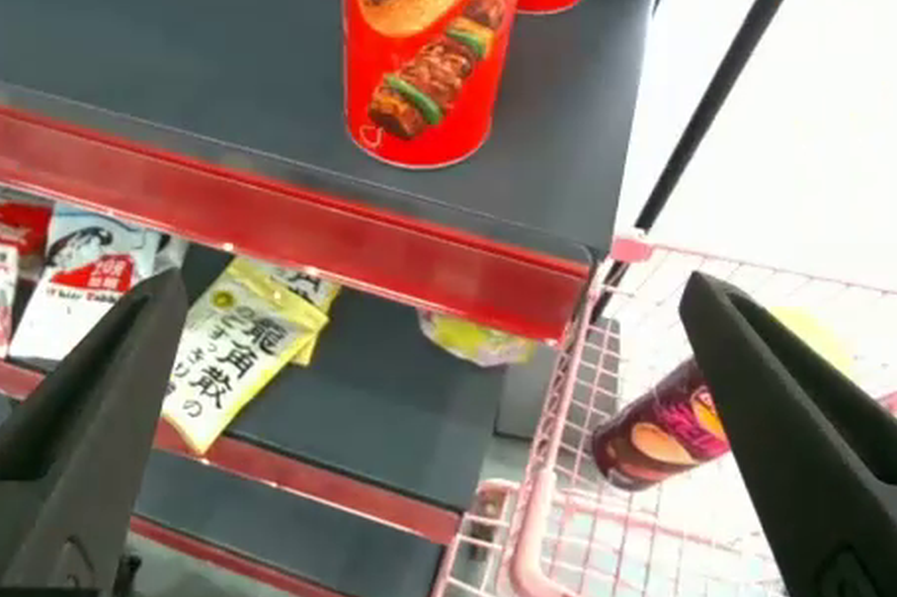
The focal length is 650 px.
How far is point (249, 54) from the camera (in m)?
0.311
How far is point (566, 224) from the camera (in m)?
0.262
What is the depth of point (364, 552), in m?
0.963
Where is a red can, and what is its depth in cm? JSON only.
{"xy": [429, 6], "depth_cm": 21.0}
